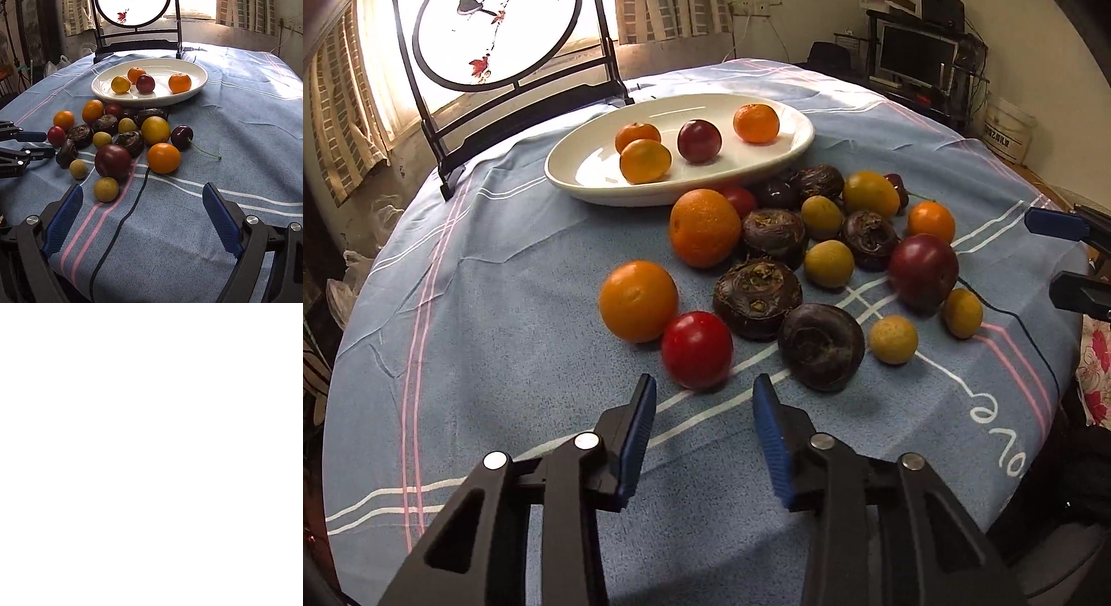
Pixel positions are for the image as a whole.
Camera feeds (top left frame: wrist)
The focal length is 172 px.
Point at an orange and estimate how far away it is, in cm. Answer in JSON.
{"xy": [164, 158], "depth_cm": 17.8}
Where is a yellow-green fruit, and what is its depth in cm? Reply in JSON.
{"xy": [106, 189], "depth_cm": 16.2}
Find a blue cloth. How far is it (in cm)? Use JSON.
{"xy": [254, 144], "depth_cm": 19.4}
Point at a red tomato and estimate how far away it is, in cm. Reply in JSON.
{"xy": [56, 136], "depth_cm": 24.4}
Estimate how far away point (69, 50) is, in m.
1.531
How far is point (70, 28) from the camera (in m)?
1.102
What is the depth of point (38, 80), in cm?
159.6
